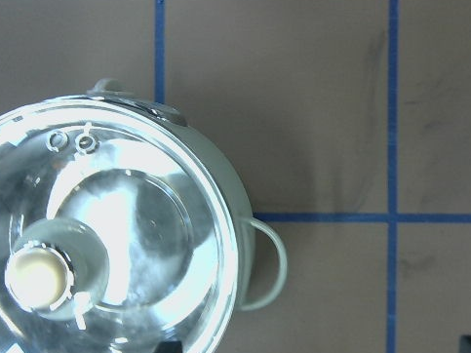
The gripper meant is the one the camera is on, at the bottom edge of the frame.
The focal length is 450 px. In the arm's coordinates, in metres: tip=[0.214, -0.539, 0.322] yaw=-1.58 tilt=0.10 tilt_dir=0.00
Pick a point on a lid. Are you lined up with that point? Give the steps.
Lid: at (104, 254)
Spot straight below the gripper: (297, 238)
Offset right in the picture ≈ -0.146 m
Offset up in the picture ≈ 0.008 m (measured parallel to the ground, though from here the point appears below the landing spot)
Picture right, in the arm's axes = (cos(yaw), sin(yaw)) = (cos(-1.58), sin(-1.58)) = (-0.009, -1.000)
Picture up, in the arm's axes = (-sin(yaw), cos(yaw)) = (1.000, -0.009)
Move = offset right × picture right + offset up × picture up = -0.146 × (-0.009, -1.000) + 0.008 × (1.000, -0.009) = (0.009, 0.146) m
Target = tip + move = (0.214, -0.539) + (0.009, 0.146) = (0.223, -0.393) m
Length of the move = √(0.009² + 0.146²) = 0.146 m
Lined up (within 0.02 m)? 0.146 ≥ 0.02, so no
